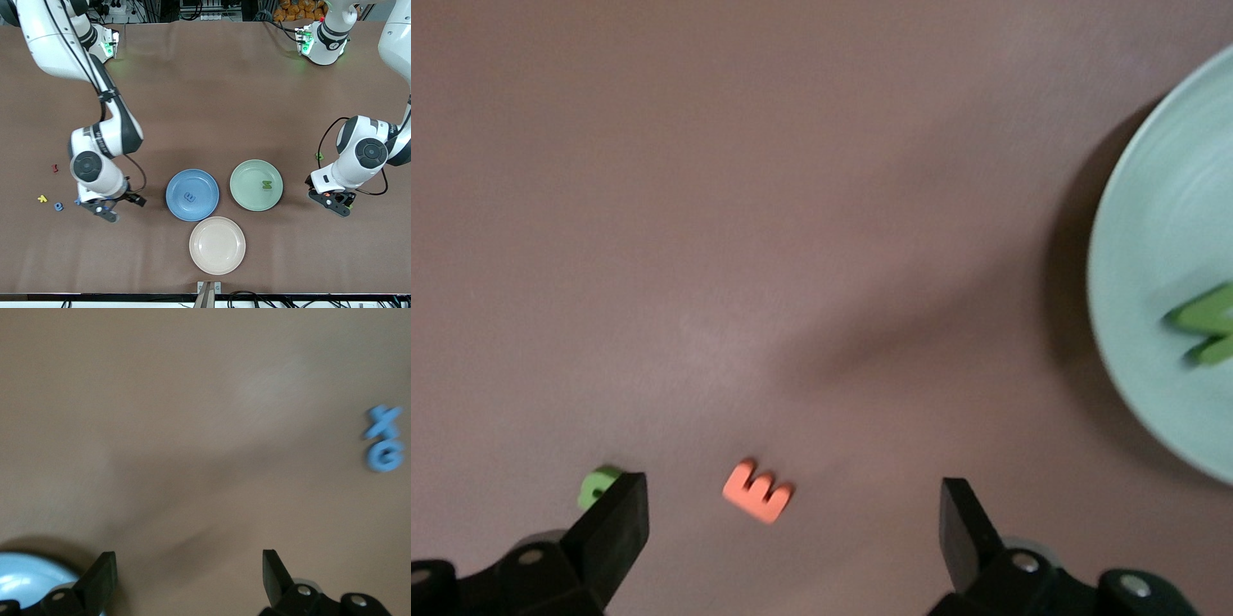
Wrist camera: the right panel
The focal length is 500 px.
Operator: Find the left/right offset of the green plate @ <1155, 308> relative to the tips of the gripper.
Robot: Right 16.2 cm.
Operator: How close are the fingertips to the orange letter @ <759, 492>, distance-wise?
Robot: 9.7 cm.
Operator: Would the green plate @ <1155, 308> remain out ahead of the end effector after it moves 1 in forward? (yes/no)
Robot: Yes.
